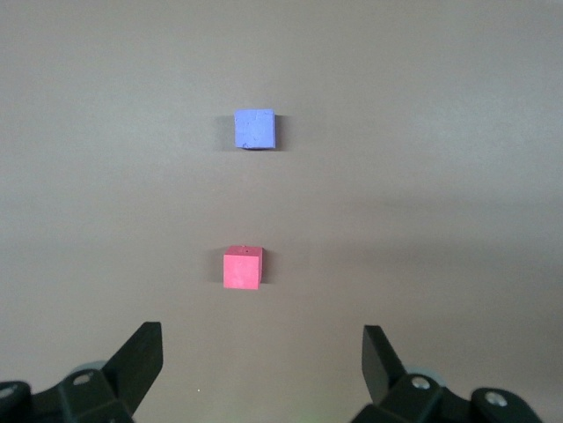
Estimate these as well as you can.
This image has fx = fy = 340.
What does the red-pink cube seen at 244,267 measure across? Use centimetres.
About 7 cm

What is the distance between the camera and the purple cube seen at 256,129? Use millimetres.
About 541 mm

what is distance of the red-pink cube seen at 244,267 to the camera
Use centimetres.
About 58 cm

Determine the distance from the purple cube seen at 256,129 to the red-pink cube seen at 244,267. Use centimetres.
About 23 cm

